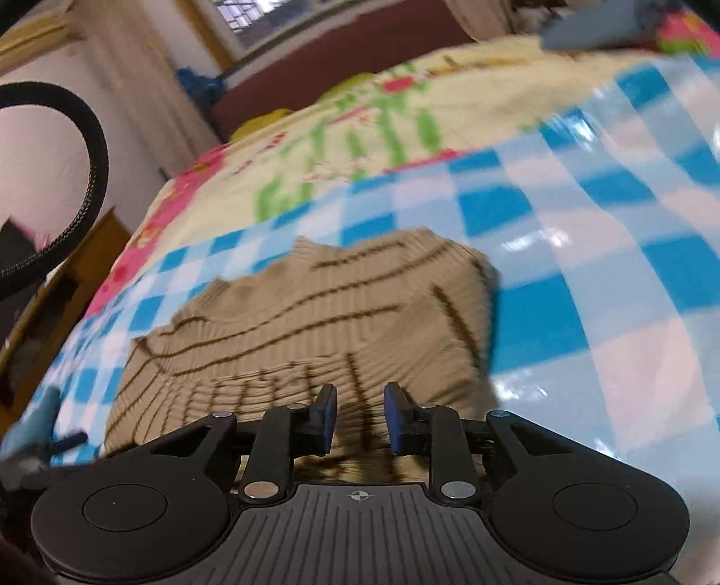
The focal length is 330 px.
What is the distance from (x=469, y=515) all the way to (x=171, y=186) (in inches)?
55.82

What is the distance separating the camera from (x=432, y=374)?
160 millimetres

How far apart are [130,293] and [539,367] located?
1.885 feet

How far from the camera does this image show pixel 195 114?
1.74 metres

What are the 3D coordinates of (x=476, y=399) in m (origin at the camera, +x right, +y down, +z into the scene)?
(0.055, 0.044, 0.150)

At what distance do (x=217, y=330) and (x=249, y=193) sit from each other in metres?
0.29

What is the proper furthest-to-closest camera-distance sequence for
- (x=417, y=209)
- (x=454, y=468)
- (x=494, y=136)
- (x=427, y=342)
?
(x=494, y=136), (x=417, y=209), (x=427, y=342), (x=454, y=468)

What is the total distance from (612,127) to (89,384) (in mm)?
719

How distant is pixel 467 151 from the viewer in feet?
1.09

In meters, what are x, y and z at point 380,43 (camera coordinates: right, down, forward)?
(0.108, -1.427, 1.398)

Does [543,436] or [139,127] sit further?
[139,127]

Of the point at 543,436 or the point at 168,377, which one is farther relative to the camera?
the point at 168,377

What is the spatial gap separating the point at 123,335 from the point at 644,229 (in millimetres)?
581

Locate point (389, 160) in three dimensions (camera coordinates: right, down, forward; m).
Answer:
(0.034, -0.180, 0.383)

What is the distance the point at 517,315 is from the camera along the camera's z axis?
175 mm

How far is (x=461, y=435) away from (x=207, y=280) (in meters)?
0.39

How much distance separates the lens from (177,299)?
39.5 centimetres

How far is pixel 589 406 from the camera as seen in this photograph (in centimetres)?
12.2

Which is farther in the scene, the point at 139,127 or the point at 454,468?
the point at 139,127

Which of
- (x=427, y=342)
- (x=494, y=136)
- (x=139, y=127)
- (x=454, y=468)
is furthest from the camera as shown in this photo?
(x=139, y=127)

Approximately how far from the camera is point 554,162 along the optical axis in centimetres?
25.6

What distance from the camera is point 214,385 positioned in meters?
0.24

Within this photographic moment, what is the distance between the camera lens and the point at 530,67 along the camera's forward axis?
277 millimetres
